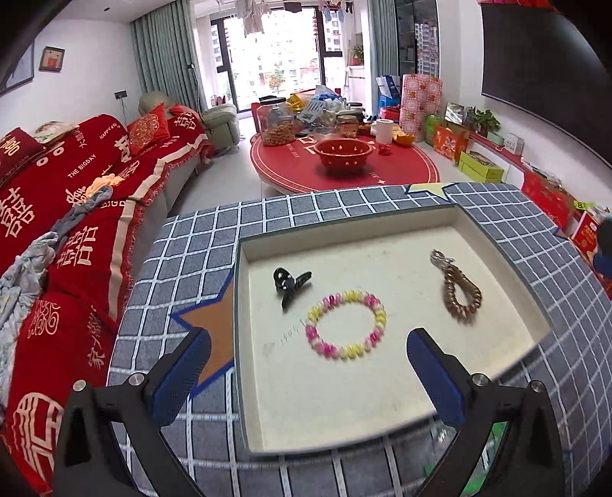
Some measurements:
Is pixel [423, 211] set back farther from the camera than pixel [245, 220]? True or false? False.
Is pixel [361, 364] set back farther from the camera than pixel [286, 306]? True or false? False.
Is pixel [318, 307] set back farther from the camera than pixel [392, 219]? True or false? False.
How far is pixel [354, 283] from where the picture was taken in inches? 9.3
